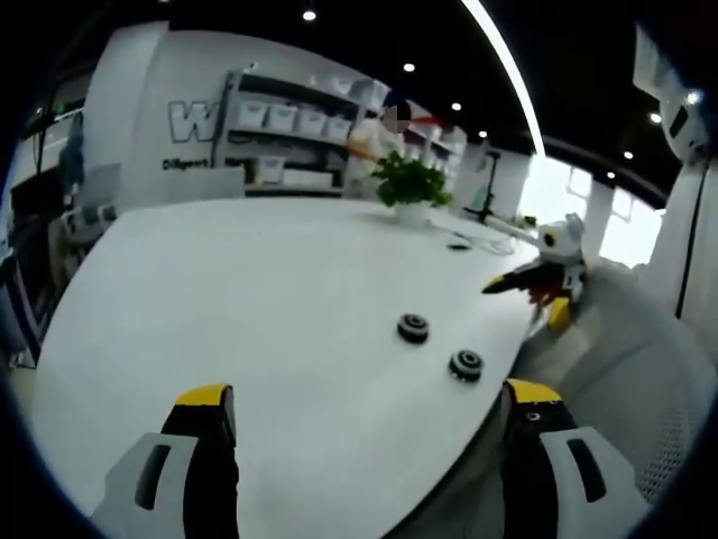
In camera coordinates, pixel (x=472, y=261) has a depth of 71.0 cm.
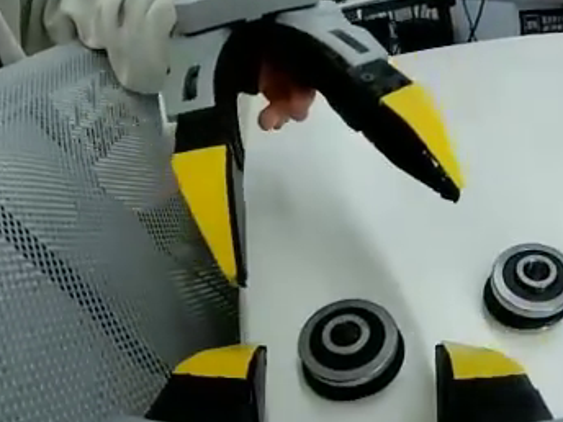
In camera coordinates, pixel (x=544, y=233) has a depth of 15.5 cm.
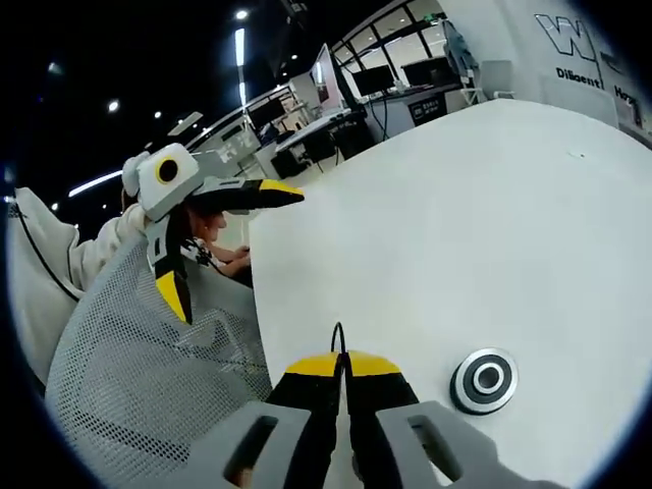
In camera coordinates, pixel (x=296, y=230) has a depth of 35.1 cm.
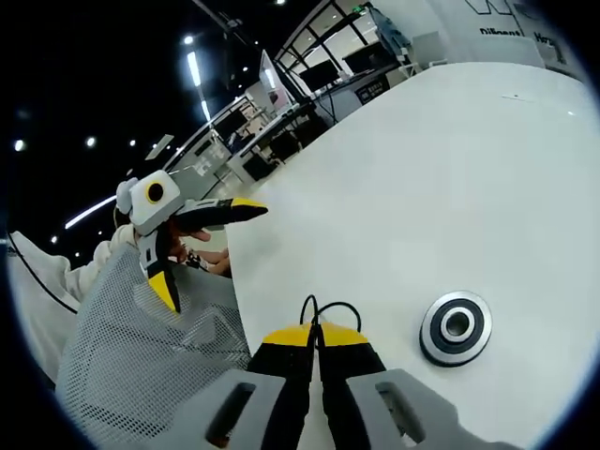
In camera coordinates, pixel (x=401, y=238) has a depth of 15.6 cm.
